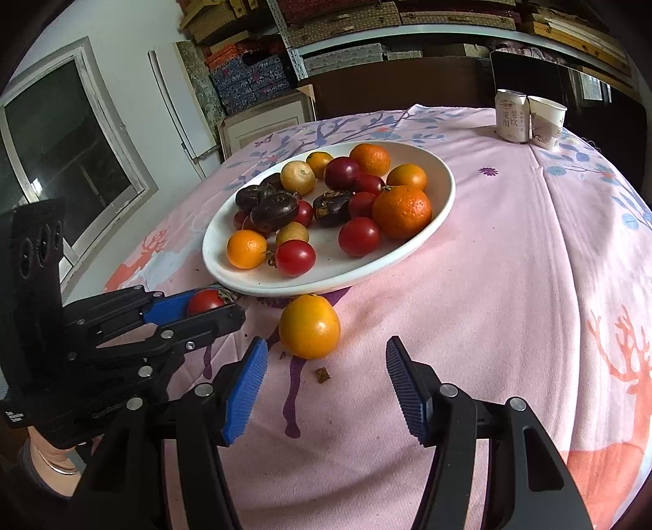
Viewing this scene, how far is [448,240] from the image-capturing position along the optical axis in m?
0.19

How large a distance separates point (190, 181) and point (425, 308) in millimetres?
1527

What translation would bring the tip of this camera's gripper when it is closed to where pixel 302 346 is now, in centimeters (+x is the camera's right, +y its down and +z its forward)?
(-1.6, 0.2, 1.0)

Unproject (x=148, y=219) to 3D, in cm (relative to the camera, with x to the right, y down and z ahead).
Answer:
(-94.7, -31.0, 105.3)

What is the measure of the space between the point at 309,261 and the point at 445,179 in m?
0.14

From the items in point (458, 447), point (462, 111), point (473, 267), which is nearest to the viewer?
point (458, 447)

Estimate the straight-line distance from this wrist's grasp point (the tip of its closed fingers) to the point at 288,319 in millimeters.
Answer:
31

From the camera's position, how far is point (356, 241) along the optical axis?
0.18 m

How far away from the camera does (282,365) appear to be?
160mm

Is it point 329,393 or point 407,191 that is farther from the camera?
point 407,191

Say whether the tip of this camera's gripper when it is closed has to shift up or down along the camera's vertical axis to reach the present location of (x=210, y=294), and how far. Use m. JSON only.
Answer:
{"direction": "up", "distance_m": 0.027}

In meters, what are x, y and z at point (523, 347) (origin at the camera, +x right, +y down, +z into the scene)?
(0.119, 0.042, 0.114)

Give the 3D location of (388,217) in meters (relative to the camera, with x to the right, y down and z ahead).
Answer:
(0.044, -0.044, 0.174)

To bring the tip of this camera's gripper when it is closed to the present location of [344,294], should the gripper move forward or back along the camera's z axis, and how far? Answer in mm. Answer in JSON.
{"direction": "forward", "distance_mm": 56}

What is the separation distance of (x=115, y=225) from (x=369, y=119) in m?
1.25

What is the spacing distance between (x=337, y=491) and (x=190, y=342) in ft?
0.36

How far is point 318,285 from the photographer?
14.9 cm

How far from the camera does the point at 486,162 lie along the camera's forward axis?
0.26m

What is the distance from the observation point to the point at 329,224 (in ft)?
0.74

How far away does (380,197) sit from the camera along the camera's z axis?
0.18m

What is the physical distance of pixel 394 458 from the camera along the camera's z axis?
0.331 ft

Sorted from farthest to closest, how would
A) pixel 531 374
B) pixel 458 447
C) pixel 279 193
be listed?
1. pixel 279 193
2. pixel 531 374
3. pixel 458 447

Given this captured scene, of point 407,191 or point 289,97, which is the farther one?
point 289,97

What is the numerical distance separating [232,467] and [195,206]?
0.42 metres

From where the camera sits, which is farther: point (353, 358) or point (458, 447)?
point (353, 358)

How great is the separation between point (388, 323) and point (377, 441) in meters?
0.07

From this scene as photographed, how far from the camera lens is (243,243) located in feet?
0.67
